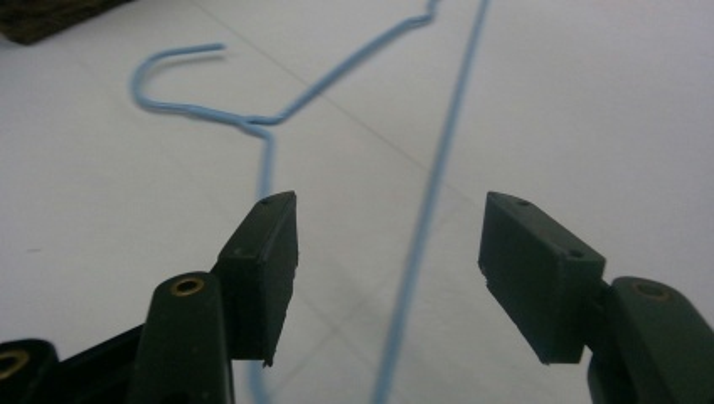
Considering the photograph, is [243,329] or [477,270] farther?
[477,270]

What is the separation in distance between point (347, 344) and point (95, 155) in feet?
0.567

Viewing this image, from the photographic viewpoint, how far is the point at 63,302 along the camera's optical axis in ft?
0.525

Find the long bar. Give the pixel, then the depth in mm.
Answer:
(433,184), 194 mm

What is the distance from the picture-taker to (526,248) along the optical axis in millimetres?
80

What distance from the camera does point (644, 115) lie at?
0.222m

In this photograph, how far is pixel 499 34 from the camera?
0.858 feet

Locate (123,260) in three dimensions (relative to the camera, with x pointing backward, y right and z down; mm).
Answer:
(-171, -109, 28)

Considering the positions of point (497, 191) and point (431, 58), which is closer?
point (497, 191)

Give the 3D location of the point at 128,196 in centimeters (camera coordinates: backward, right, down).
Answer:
(-18.9, -11.8, -0.3)

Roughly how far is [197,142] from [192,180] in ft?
0.089

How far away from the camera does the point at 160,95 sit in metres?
0.227

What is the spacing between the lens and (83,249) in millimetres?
173

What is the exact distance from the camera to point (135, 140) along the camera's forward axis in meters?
0.208

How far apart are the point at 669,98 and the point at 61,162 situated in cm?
36.3

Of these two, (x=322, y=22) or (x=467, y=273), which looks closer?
(x=467, y=273)

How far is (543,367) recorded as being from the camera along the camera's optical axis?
14.8 centimetres

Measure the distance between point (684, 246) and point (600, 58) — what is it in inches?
5.52
